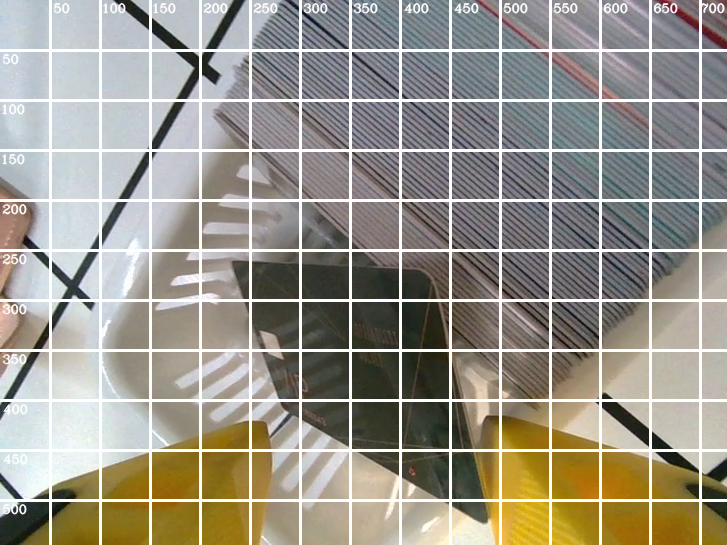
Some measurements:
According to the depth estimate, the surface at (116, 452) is 17.9 centimeters from the camera.
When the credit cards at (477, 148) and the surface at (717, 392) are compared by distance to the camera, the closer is the credit cards at (477, 148).
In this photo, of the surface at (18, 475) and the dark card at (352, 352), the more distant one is the surface at (18, 475).
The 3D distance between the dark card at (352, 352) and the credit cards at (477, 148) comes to 4.8 centimeters.
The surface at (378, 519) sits 14.9 centimeters from the camera.
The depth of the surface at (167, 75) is 15.4 centimeters.
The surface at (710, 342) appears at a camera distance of 11.7 centimeters.
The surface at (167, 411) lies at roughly 13.1 centimeters from the camera.
